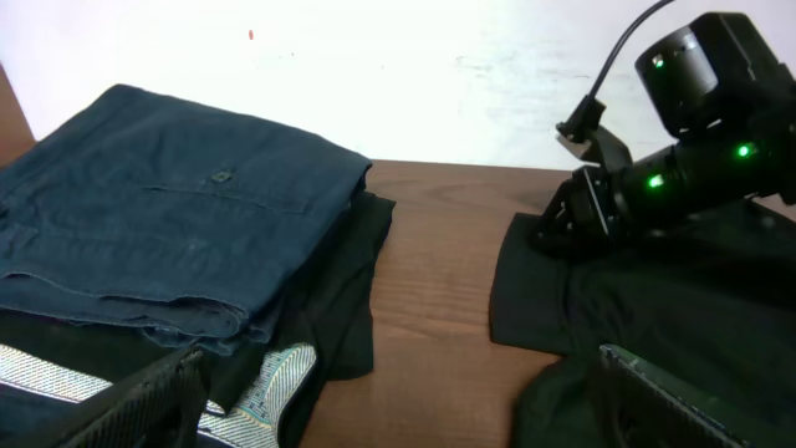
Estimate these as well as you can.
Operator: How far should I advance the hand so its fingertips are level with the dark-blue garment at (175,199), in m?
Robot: Roughly 0.181 meters.
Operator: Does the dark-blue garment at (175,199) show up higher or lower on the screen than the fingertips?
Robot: The dark-blue garment at (175,199) is higher in the camera image.
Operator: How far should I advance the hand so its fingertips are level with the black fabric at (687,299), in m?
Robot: Roughly 0.227 meters.
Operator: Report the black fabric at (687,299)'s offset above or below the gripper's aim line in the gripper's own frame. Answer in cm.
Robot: The gripper's vertical error to the black fabric at (687,299), expressed in its own frame, is 14.9 centimeters down.
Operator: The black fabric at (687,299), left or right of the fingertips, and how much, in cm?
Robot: It's 26.1 centimeters right.
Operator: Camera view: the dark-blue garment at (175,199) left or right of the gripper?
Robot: Hmm, left.
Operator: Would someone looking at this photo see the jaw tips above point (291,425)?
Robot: Yes.
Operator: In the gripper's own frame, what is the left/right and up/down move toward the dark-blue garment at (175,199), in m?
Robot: Move the gripper 0.152 meters left and 0.032 meters down.
